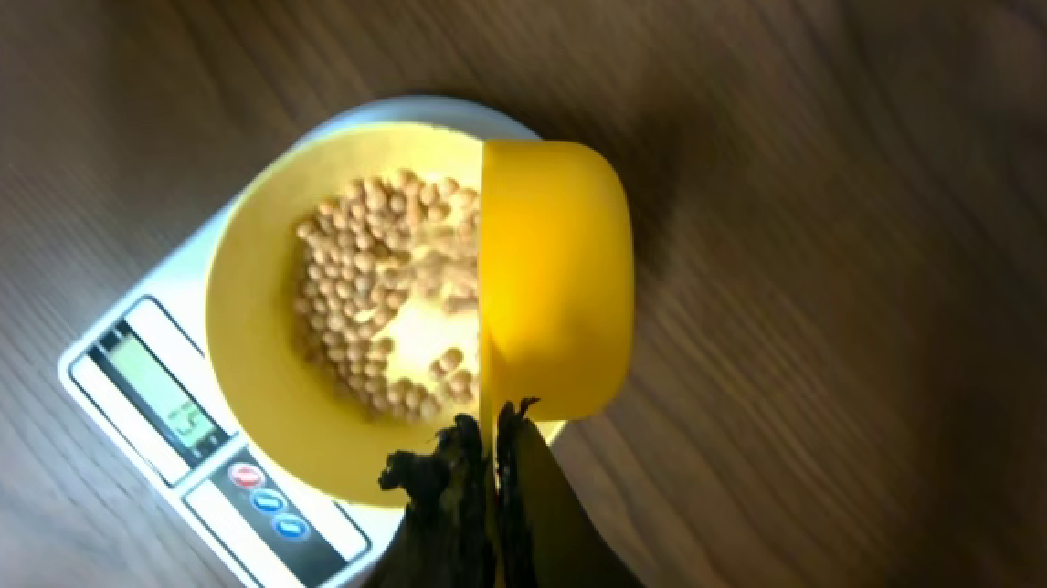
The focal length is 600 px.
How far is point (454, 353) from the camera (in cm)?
21.9
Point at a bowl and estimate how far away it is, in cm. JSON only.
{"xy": [307, 426], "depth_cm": 20.1}
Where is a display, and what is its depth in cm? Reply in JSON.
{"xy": [137, 366], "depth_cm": 24.6}
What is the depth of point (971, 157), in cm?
25.8
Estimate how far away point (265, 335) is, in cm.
20.2
